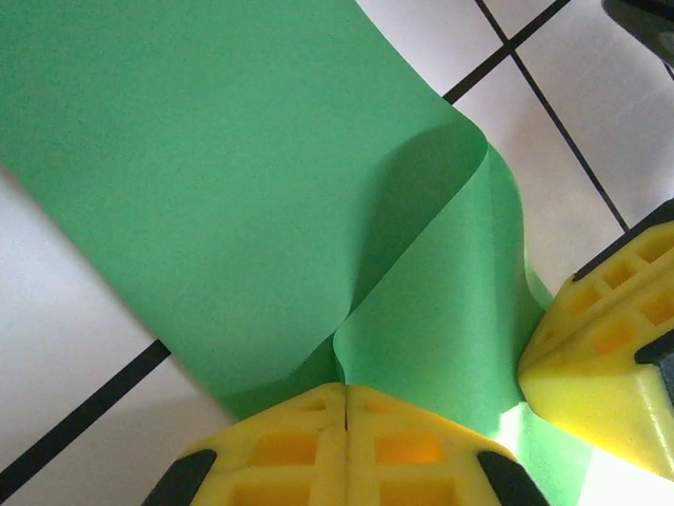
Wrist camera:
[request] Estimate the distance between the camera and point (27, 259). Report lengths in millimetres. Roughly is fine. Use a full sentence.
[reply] From the viewpoint of this photo, point (27, 259) is 75 millimetres away.
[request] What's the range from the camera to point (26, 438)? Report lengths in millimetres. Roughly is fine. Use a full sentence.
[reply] The distance between the camera and point (26, 438) comes out to 71 millimetres.
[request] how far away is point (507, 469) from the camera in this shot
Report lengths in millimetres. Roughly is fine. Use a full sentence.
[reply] Relative to the camera, point (507, 469) sits at a depth of 60 millimetres.
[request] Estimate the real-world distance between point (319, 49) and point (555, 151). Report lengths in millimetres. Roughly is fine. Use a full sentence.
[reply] In the real scene, point (319, 49) and point (555, 151) are separated by 95 millimetres, point to point.
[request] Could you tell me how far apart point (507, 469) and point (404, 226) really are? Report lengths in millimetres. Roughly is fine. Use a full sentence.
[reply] Point (507, 469) and point (404, 226) are 64 millimetres apart.
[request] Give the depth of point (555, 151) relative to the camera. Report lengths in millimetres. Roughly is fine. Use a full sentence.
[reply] In this image, the depth of point (555, 151) is roughly 151 millimetres.
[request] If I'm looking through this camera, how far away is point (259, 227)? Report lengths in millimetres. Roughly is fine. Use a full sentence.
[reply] From where the picture was taken, point (259, 227) is about 94 millimetres away.
